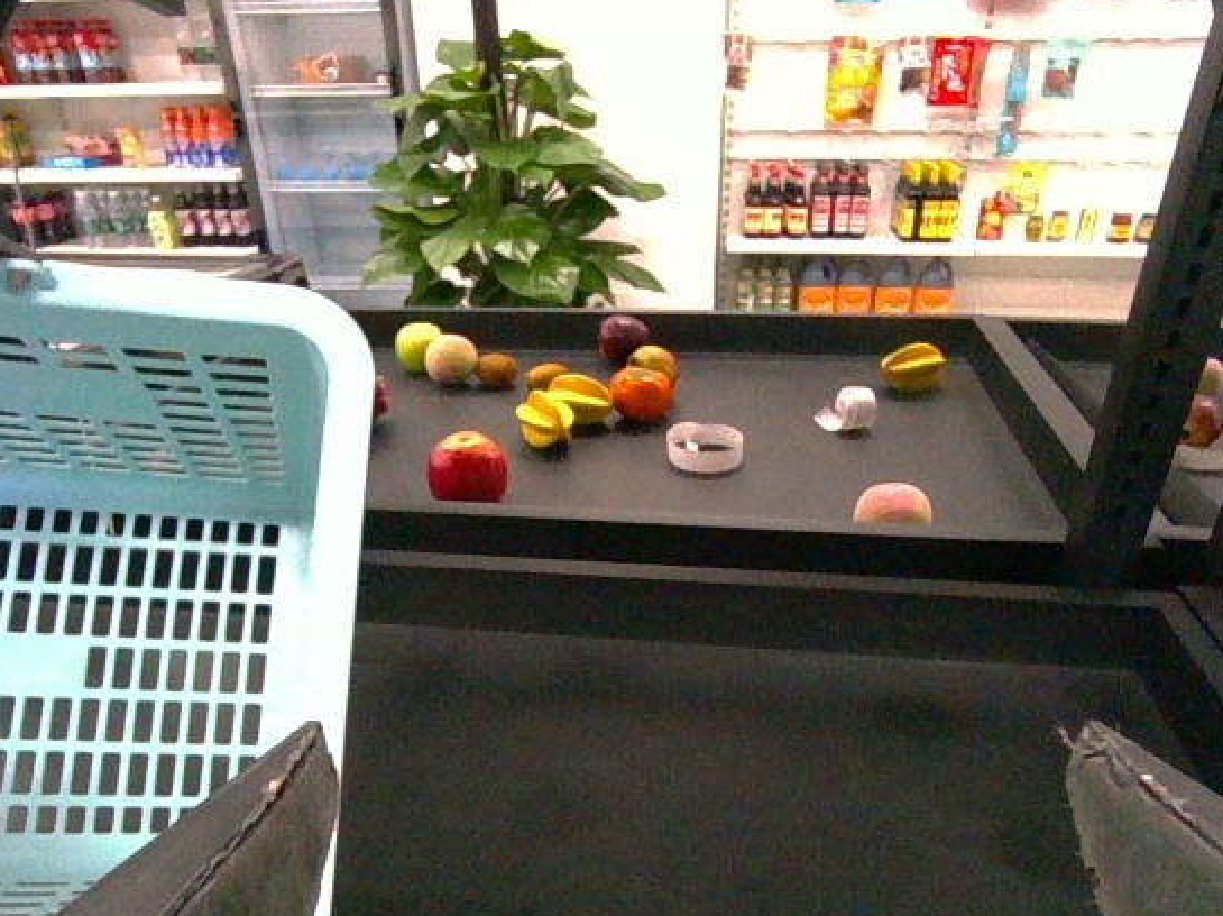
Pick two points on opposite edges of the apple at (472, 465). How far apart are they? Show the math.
True size ≈ 9.1 cm
Endpoints: (427, 465), (506, 465)
Size in pixels = 506 - 427 = 79 px
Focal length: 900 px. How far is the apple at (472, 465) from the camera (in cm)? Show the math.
Depth = focal length * true size / size in pixels = 900 * 9.1 / 79 = 103.7 cm
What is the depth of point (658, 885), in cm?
58.9
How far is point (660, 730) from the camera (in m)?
0.71
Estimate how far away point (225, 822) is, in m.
0.08
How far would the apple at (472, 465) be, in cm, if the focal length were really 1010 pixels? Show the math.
Depth = focal length * true size / size in pixels = 1010 * 9.1 / 79 = 116.3 cm
